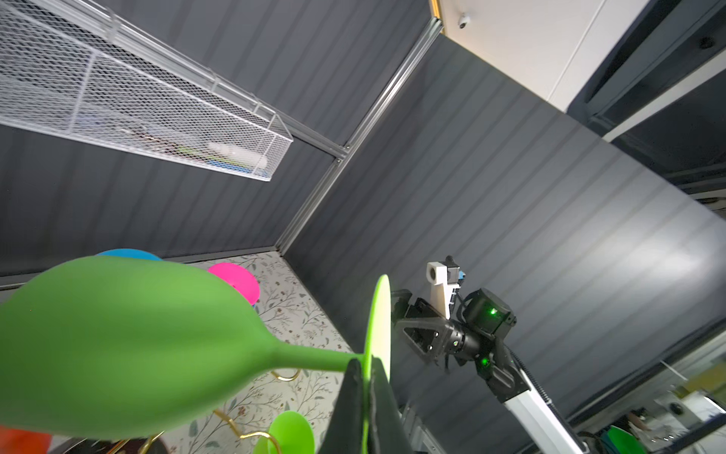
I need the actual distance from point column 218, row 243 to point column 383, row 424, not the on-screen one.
The distance of point column 218, row 243 from point column 383, row 424 is about 88.3 cm.
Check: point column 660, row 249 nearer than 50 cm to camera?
No.
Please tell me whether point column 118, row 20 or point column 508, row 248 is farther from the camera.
Given point column 118, row 20 and point column 508, row 248, the farther one from the lens is point column 508, row 248.
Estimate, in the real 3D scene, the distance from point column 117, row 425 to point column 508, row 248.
The straight-line distance between point column 117, row 425 and point column 508, row 248 is 83.0 cm.
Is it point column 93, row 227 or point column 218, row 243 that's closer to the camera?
Point column 93, row 227 and point column 218, row 243 differ in depth, and the closer of them is point column 93, row 227.
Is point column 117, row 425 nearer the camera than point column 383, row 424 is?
No.
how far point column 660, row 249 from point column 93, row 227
Measured in 3D, the distance from point column 660, row 249 to point column 93, row 227 is 126.9 cm.
